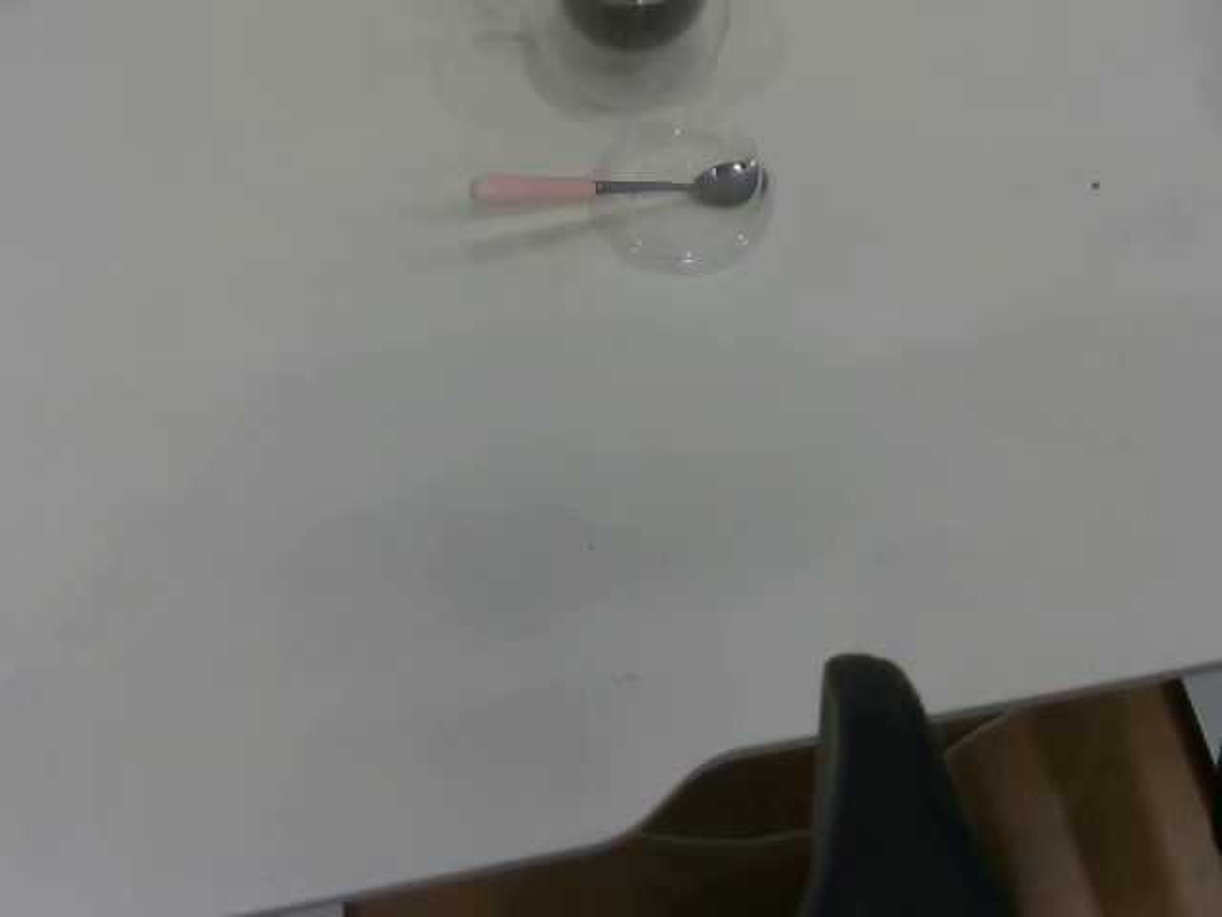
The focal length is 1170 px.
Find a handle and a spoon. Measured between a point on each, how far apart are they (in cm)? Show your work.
Handle: at (489, 190), depth ≈ 57.4 cm
Spoon: at (722, 186), depth ≈ 57.2 cm
Gap across the image ≈ 11.4 cm
Depth gap = 57.4 − 57.2 = 0.2 cm
Distance = √(gap across the image² + depth gap²) = √(11.4² + 0.2²) = 11.4 cm
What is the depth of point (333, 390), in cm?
52.7
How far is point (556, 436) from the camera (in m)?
0.52
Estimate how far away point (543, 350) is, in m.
0.54
